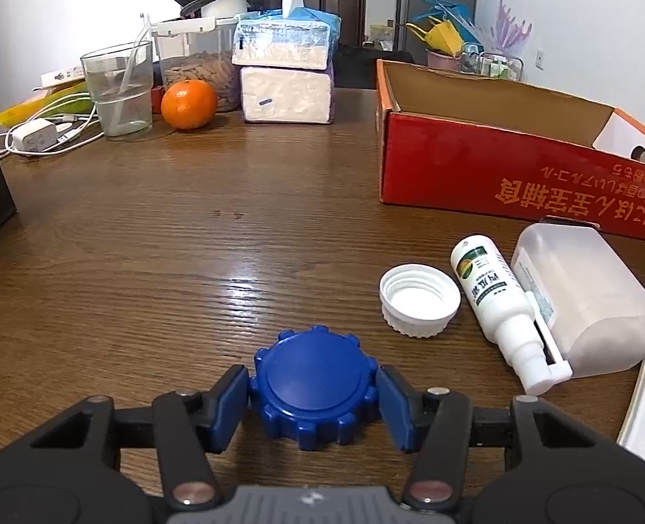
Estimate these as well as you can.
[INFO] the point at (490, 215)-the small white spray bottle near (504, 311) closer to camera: small white spray bottle near (504, 311)
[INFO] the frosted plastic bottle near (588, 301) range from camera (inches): 6
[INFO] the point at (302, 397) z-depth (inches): 6
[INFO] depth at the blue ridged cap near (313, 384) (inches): 6
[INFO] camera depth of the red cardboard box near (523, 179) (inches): 11
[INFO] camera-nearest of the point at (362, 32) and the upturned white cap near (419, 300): upturned white cap near (419, 300)
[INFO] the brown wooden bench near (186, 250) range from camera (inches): 10
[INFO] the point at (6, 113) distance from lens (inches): 18
